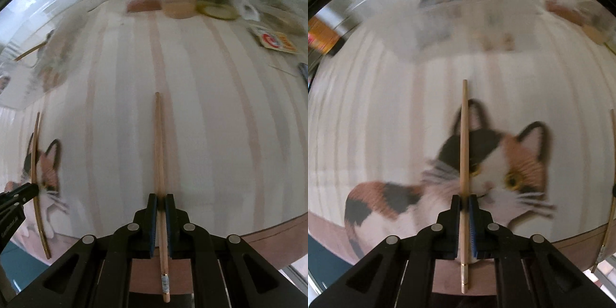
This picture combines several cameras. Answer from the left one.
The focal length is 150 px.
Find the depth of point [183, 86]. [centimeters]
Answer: 15.1 centimeters
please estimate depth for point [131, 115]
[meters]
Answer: 0.157 meters
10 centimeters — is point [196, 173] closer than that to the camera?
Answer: no
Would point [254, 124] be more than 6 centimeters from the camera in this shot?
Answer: yes
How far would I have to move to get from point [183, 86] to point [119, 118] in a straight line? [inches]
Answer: 3.1 inches
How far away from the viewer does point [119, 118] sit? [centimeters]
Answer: 16.0 centimeters
